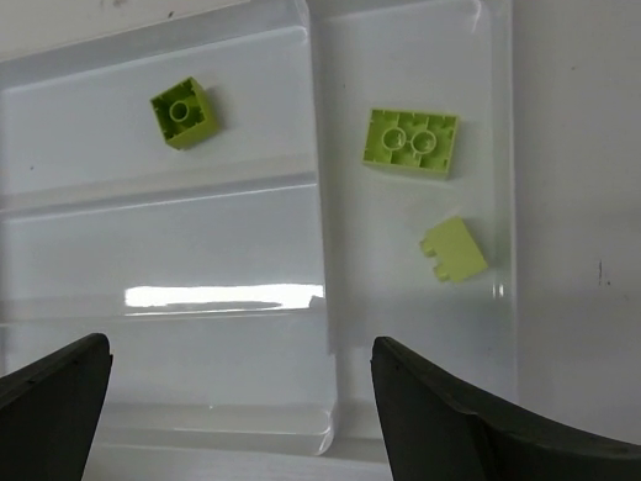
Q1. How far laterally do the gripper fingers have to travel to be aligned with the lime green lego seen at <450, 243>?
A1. 4.2 in to the right

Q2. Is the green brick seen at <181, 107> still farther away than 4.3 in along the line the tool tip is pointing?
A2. yep

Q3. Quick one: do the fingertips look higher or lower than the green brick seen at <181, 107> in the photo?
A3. lower

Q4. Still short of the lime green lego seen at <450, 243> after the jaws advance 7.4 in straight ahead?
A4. nope

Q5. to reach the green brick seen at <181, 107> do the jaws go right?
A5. nope

